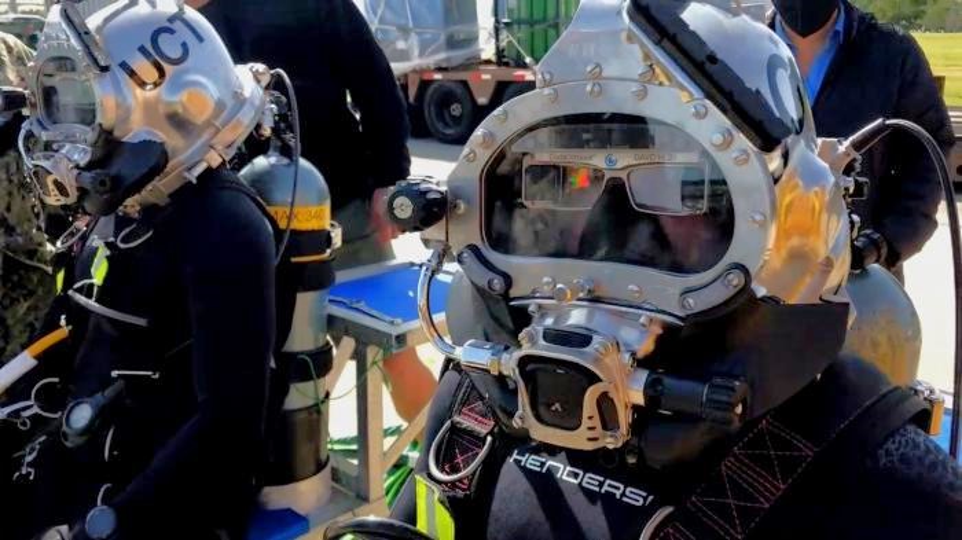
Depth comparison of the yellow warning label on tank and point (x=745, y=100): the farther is the yellow warning label on tank.
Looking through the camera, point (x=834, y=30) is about 3.36 metres away.
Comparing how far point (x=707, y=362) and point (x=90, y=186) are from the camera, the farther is point (x=90, y=186).
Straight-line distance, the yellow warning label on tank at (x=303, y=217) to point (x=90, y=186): 0.55 metres.
